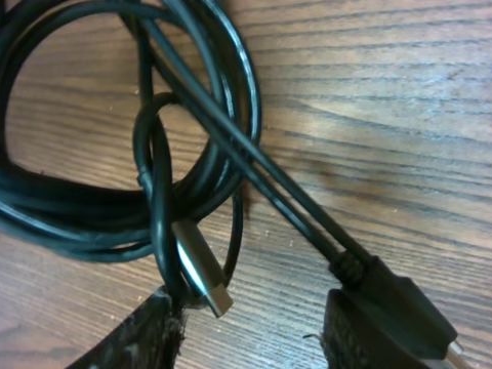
**how long is the silver-tipped plug at (202,270)
A rough figure will do.**
27 millimeters.

